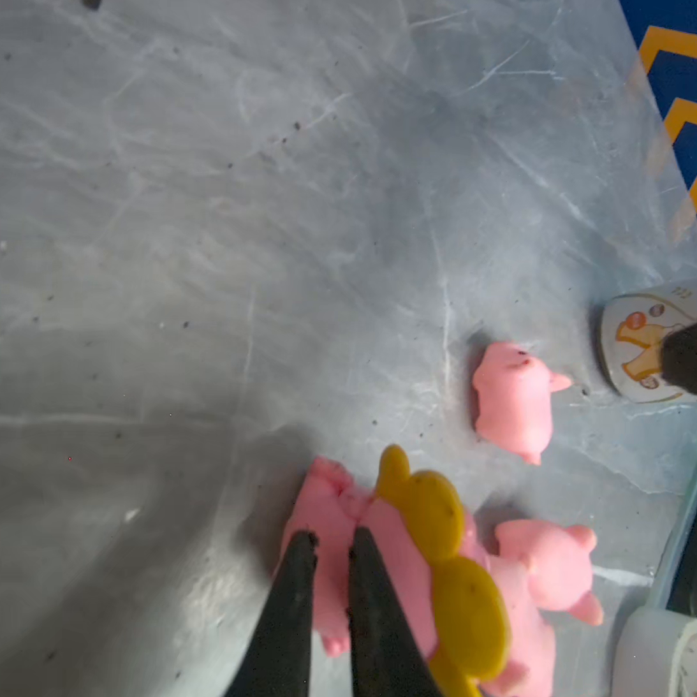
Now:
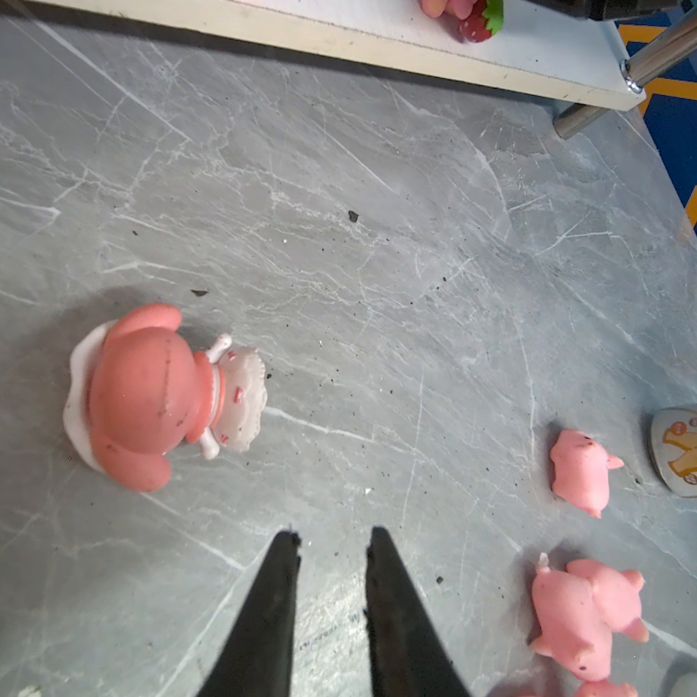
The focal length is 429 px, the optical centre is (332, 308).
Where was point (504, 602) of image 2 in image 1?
hidden
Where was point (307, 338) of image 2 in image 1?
out of view
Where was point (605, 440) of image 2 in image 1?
[546, 348]
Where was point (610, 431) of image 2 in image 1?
[552, 334]
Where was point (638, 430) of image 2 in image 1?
[585, 328]
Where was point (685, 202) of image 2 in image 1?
[639, 43]
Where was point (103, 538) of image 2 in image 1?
out of view
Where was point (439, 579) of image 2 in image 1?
hidden
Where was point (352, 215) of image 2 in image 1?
out of view
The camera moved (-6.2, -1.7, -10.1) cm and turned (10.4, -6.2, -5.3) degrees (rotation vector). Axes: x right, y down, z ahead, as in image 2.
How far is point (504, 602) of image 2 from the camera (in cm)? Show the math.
Same point in image 1: hidden, so can't triangulate
Estimated depth: about 22.8 cm
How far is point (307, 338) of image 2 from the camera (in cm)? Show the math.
Same point in image 1: out of view, so can't triangulate
Estimated depth: about 21.3 cm
